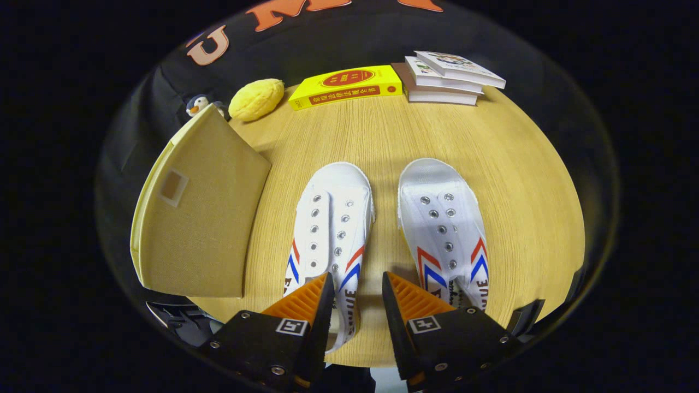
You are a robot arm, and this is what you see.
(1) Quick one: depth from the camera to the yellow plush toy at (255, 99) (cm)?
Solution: Roughly 33.0 cm from the viewpoint.
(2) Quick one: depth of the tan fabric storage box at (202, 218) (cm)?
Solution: Roughly 15.0 cm from the viewpoint.
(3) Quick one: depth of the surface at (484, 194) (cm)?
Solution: Roughly 18.8 cm from the viewpoint.
